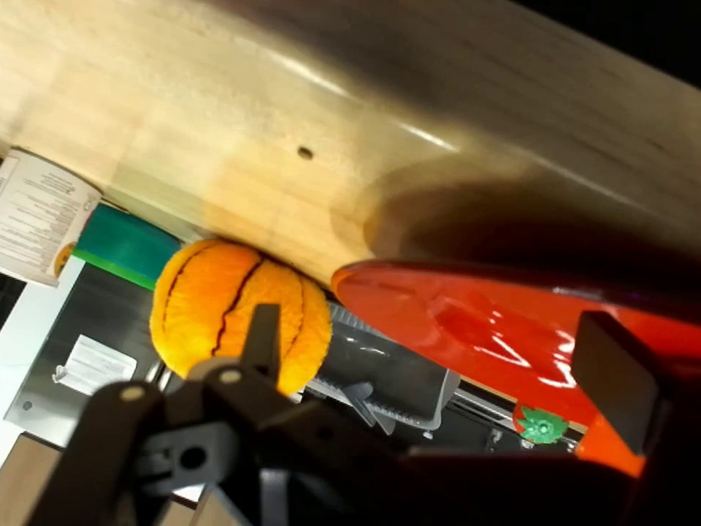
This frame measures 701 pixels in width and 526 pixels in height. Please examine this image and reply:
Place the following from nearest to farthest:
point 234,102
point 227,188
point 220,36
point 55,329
point 220,36 → point 234,102 → point 227,188 → point 55,329

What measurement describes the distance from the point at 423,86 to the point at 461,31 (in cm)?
1.5

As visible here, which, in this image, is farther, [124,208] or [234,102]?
[124,208]

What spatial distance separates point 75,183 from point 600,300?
385mm

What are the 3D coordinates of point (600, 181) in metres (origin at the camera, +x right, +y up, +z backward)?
(0.055, 0.018, -0.121)

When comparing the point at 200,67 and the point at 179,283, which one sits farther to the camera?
the point at 179,283

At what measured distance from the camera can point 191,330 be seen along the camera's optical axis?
345 mm

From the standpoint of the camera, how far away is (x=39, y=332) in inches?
129.79

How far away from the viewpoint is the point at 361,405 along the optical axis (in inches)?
23.52

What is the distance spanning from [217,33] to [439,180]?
0.068 metres

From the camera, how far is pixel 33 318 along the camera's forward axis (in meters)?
3.303

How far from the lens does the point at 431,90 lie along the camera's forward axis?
11.9cm

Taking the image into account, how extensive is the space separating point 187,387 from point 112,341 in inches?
124.33

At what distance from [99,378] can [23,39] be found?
3.085 m

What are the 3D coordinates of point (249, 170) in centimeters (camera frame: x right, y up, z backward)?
(-3.9, 3.6, -20.7)

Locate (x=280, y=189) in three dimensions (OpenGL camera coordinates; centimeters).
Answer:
(-2.9, 3.0, -21.8)

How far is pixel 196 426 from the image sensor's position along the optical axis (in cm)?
10.8

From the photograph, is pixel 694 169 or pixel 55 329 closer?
pixel 694 169

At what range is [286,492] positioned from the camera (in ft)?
0.313

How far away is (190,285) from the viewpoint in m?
0.348

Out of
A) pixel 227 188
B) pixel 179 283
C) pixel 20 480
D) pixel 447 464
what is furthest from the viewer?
pixel 20 480

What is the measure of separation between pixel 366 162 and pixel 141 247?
15.77 inches

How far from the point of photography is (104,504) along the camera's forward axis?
0.253ft
